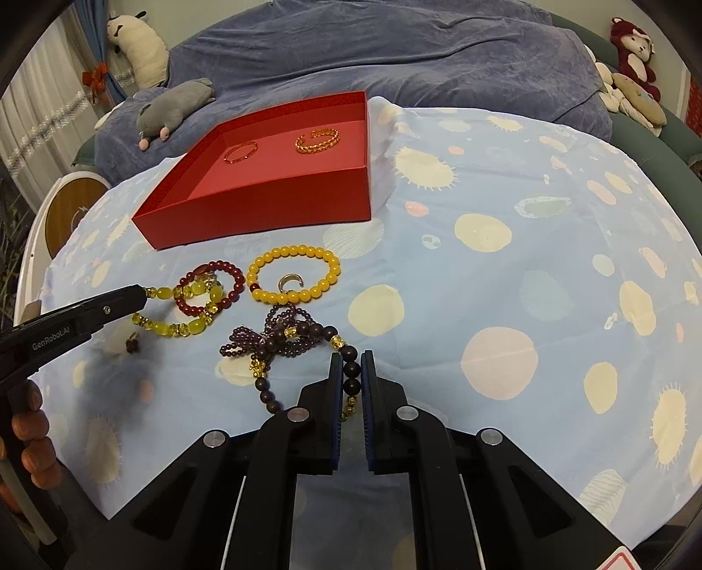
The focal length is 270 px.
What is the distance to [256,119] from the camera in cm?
33.6

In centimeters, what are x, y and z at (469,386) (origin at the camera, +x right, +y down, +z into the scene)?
(6.3, 4.9, 13.1)

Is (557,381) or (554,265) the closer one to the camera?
(557,381)

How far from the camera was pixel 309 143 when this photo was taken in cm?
31.8

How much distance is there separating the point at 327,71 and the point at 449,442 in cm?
120.6

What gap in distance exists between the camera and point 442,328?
0.15m

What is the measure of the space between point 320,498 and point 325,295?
0.405ft

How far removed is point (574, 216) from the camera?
0.19m

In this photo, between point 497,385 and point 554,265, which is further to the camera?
point 554,265

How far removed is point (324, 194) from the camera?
190 millimetres

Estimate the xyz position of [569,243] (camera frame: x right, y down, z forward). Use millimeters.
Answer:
(182, -44, 172)

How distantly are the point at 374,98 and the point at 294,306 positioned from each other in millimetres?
371

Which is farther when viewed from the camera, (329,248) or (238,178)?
(238,178)

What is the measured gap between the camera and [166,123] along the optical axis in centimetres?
74.6

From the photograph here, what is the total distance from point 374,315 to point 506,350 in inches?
3.27

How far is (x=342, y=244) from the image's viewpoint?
0.660ft

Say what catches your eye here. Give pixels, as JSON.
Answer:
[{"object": "small ring", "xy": [132, 342]}]

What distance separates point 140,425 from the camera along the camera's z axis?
0.14 metres
